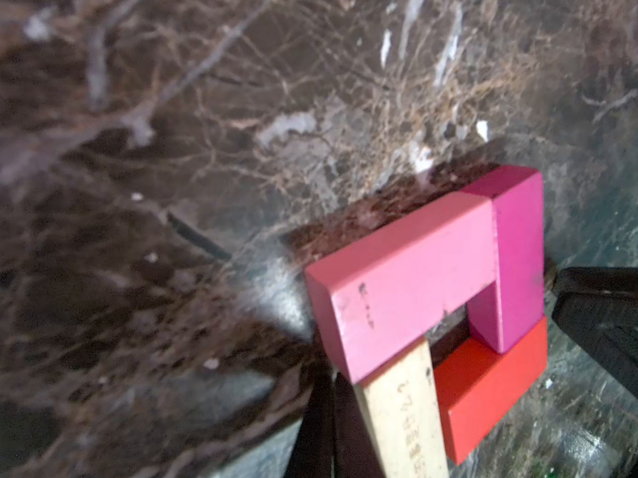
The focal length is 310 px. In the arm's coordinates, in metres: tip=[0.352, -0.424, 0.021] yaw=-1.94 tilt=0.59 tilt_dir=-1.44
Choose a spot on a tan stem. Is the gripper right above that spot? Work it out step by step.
Tan stem: pixel (408, 425)
Spot straight below the gripper: (325, 384)
Offset right in the image ≈ 0.022 m
Offset up in the image ≈ -0.012 m
Image right, in the arm's axes = (cos(yaw), sin(yaw)) = (cos(-1.94), sin(-1.94)) = (-0.361, -0.933)
Image up, in the arm's axes = (-sin(yaw), cos(yaw)) = (0.933, -0.361)
Move = offset right · image right + offset up · image up = 0.022 · (-0.361, -0.933) + (-0.012) · (0.933, -0.361) = (-0.019, -0.016) m
Goal = tip + move = (0.352, -0.424) + (-0.019, -0.016) = (0.333, -0.440) m
Length of the move = √((-0.019)² + (-0.016)²) = 0.025 m
Lined up (within 0.02 m)? 0.025 ≥ 0.02, so no
